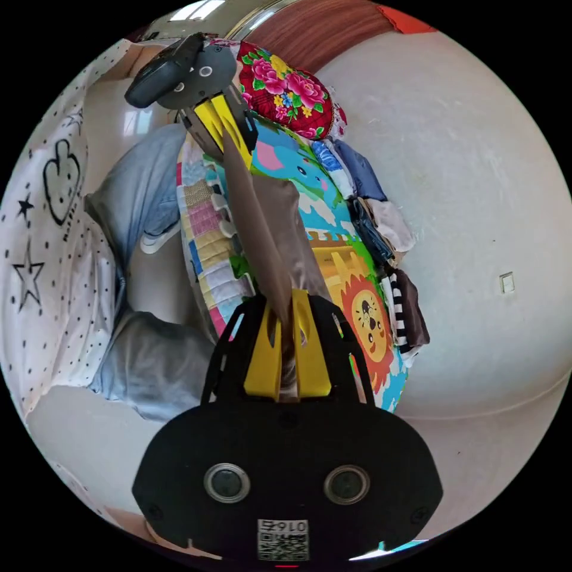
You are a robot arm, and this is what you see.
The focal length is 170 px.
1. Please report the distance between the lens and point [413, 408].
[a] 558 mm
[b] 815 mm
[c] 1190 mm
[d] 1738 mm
[c]
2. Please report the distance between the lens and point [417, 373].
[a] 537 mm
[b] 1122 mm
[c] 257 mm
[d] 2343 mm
[b]
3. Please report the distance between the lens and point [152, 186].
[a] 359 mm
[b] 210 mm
[a]
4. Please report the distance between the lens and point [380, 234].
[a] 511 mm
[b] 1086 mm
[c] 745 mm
[c]
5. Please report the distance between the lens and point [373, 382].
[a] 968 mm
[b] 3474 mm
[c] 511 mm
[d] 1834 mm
[c]
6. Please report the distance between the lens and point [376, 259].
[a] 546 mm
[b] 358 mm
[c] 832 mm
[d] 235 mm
[c]
